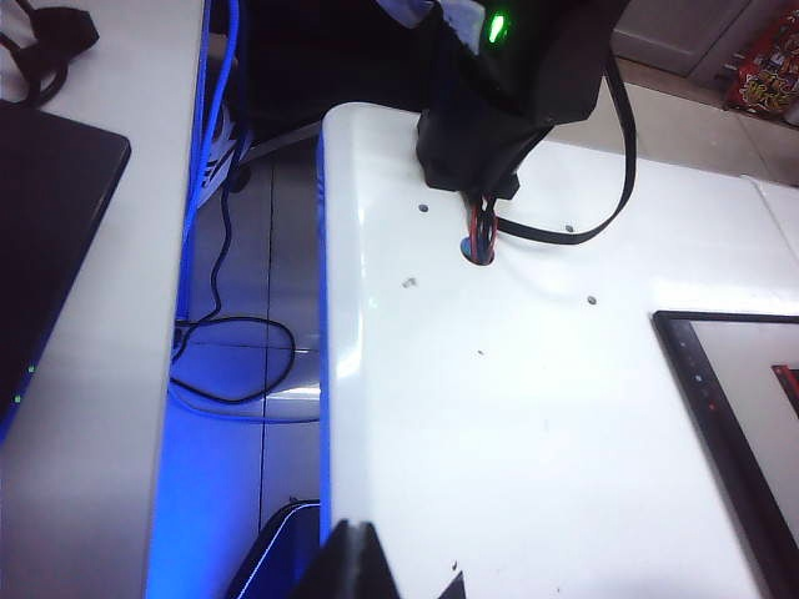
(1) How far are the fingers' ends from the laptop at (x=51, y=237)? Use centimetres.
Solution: I estimate 12.9 centimetres.
